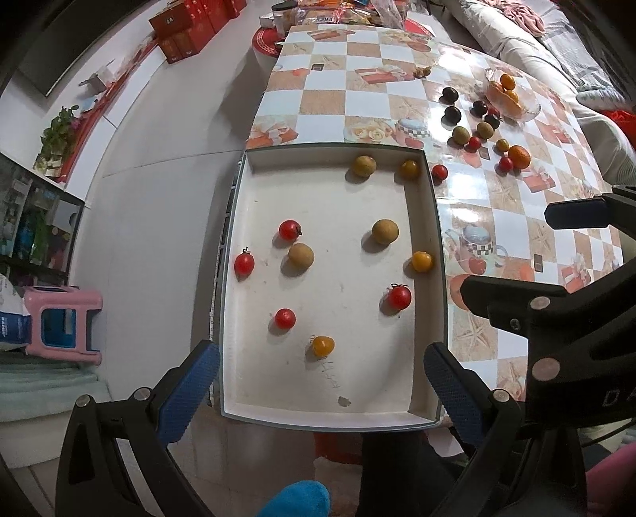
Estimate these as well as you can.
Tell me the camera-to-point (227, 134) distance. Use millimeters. 984 mm
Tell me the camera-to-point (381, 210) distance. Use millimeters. 260 mm
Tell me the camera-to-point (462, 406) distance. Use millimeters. 68 mm
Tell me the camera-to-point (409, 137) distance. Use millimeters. 281 mm
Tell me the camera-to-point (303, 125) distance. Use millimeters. 294 mm
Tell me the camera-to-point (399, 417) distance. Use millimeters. 204 mm
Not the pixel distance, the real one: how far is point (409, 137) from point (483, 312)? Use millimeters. 282 mm
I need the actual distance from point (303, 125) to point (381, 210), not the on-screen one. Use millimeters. 164 mm
